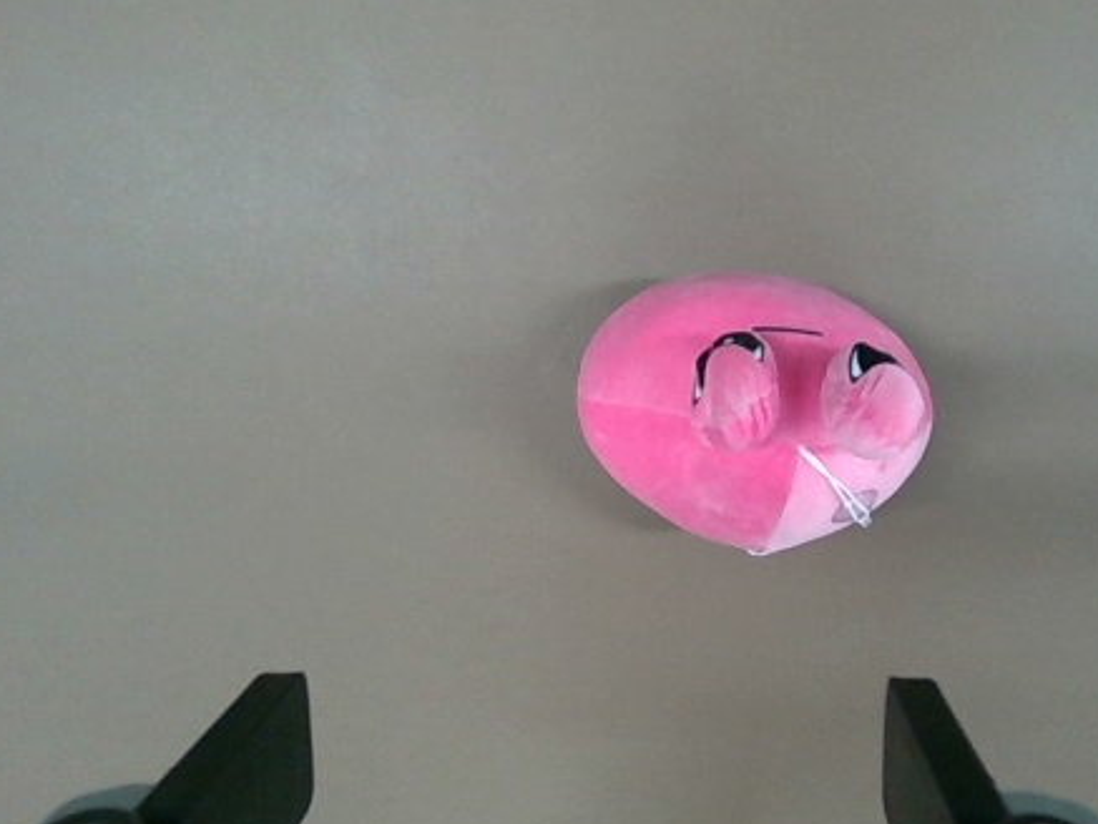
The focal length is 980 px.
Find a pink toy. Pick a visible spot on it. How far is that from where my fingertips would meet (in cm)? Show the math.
Where the fingertips would meet: at (597, 735), depth ≈ 16.4 cm
Pink toy: at (755, 405), depth ≈ 44.4 cm
Ahead = object depth - fingertip depth = 44.4 - 16.4 = 28.0 cm
Right of the fingertips ≈ 5.4 cm
Down from the fingertips ≈ -4.5 cm
Straight-line distance = √(ahead² + right² + down²) = √(28.0² + 5.4² + (-4.5)²) = 28.9 cm
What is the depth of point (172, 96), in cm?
57.7
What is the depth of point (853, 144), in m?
0.592
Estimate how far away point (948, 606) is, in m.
0.627
